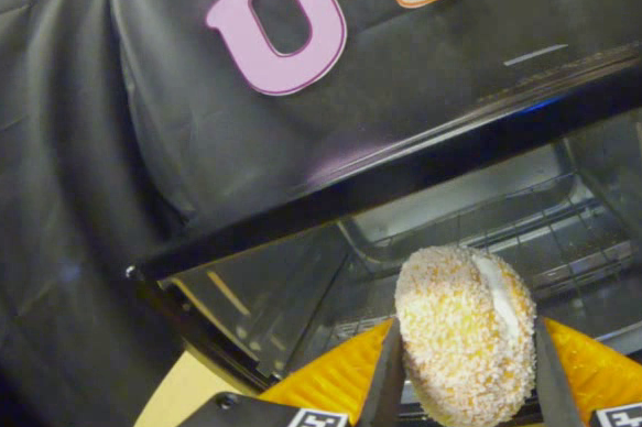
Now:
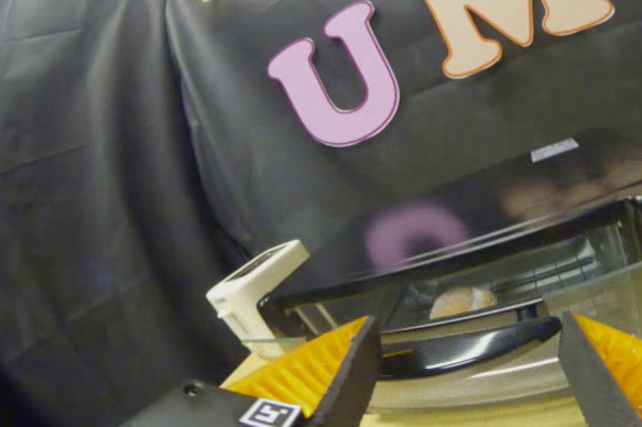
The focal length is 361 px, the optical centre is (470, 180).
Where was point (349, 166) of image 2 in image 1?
[294, 118]
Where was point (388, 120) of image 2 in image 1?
[334, 60]
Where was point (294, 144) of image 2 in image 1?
[234, 99]
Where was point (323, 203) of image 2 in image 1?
[267, 161]
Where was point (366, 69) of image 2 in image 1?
[310, 7]
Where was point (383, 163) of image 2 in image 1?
[331, 110]
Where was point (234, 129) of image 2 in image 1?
[171, 88]
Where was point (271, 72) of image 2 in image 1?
[209, 21]
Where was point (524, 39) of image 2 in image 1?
out of view
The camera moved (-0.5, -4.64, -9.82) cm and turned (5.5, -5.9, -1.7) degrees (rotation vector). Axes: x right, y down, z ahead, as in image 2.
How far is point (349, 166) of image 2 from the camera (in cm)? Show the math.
In image 1: (294, 118)
Lens distortion: too large to triangulate
Depth ≈ 73.4 cm
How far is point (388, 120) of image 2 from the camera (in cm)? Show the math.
In image 1: (334, 60)
Lens distortion: too large to triangulate
Depth ≈ 69.6 cm
